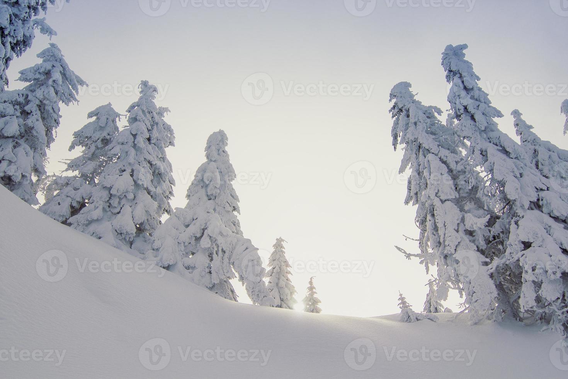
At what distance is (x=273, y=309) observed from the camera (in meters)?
11.4

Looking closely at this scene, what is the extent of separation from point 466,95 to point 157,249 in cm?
1729

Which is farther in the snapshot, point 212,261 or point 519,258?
point 212,261

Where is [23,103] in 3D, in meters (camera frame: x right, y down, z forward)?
(-13.99, -4.60, 15.73)

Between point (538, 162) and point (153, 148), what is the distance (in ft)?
66.3

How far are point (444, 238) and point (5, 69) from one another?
69.9 ft

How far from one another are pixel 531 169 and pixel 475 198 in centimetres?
238

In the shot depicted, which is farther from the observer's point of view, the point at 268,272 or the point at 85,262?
the point at 268,272

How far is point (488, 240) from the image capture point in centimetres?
1286

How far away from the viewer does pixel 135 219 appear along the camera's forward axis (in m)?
16.0

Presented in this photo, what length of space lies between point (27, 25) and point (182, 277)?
1363 centimetres

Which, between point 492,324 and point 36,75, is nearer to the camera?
point 492,324

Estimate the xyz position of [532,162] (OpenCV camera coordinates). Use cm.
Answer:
(1090, -118, 1284)

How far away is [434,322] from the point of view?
12.2 m

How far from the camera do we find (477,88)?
13.7m

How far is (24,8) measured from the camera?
12.9m

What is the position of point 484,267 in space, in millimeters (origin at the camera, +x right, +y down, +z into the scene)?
(7747, 3026, 11312)

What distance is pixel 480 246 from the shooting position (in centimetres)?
1234

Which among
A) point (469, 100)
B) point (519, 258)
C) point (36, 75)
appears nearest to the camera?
point (519, 258)

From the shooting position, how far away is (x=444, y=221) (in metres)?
12.6

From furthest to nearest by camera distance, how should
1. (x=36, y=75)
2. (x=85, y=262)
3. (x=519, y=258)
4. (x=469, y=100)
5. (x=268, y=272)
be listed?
(x=268, y=272) → (x=36, y=75) → (x=469, y=100) → (x=519, y=258) → (x=85, y=262)

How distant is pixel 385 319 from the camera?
13398 millimetres

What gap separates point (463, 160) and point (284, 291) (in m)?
16.7
